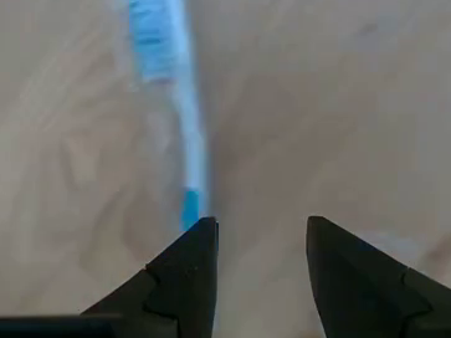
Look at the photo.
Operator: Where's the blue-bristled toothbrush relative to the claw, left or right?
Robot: left
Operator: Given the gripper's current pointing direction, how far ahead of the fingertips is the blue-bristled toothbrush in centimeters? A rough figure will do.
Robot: 4
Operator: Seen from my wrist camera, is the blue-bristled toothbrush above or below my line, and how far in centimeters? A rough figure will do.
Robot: 6 up
